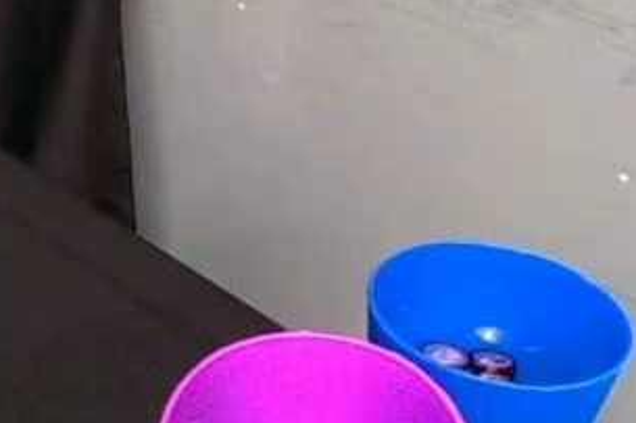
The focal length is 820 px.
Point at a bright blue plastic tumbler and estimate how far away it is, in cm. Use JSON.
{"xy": [461, 296], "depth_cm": 23.0}
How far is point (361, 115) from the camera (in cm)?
74.7
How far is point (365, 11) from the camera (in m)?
0.71
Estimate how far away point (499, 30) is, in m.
0.62
